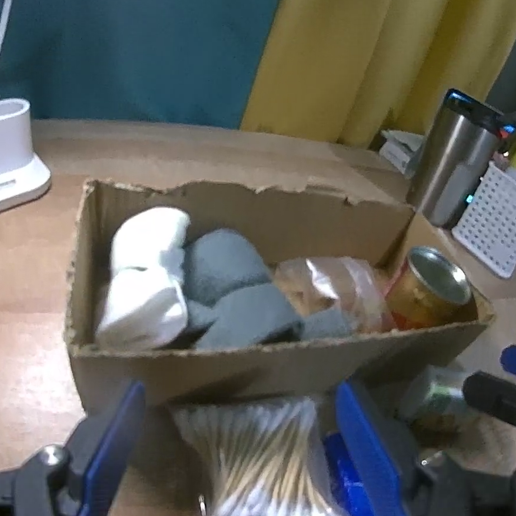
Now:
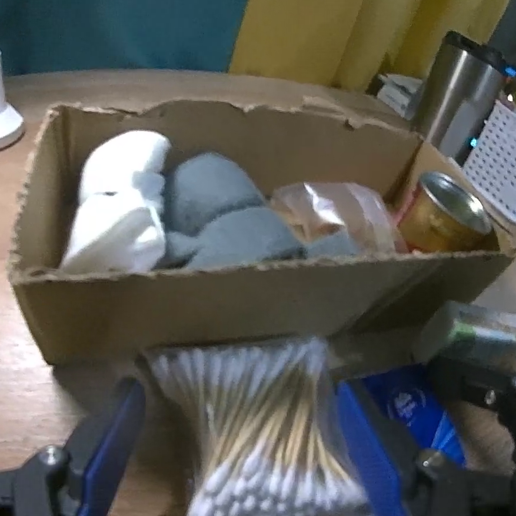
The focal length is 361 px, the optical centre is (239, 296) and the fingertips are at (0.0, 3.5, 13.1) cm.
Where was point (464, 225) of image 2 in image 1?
[443, 299]
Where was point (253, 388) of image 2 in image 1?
[257, 437]
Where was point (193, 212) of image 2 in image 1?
[210, 285]
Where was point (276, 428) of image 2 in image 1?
[274, 469]
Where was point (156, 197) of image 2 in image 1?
[178, 271]
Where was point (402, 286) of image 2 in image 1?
[384, 355]
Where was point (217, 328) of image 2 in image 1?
[229, 391]
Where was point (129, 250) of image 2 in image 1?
[158, 322]
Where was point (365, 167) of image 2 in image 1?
[360, 239]
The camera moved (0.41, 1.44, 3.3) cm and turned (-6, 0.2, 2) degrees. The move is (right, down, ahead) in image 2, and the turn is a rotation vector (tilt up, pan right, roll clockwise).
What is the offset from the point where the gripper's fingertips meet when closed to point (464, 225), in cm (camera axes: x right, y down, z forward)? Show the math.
Same point in image 1: (443, 299)
Lens distortion: too large to triangulate
Depth ≈ 16.5 cm
Right of the camera ≈ 12.2 cm
Down from the camera ≈ -3.8 cm
Offset = (right, down, depth) - fingertips = (12.2, -3.8, 16.5) - (0.0, 3.5, 13.1) = (12.2, -7.3, 3.4) cm
Between the fingers? no
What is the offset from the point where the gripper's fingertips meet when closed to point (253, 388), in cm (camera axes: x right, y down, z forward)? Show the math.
Same point in image 1: (257, 437)
Lens distortion: small
Corrected for the turn = (257, 437) rotated by (6, -0.2, -2) degrees = (259, 394)
Shift in x = 259 - 253 = 6 px, too small to triangulate
Depth ≈ 12.7 cm
Right of the camera = (x - centre x) * depth / focal length = (253 - 239) * 12.7 / 361 = 0.5 cm
Down from the camera = (y - centre y) * depth / focal length = (388 - 296) * 12.7 / 361 = 3.2 cm
Offset = (right, down, depth) - fingertips = (0.5, 3.2, 12.7) - (0.0, 3.5, 13.1) = (0.5, -0.3, -0.4) cm
Between the fingers? yes
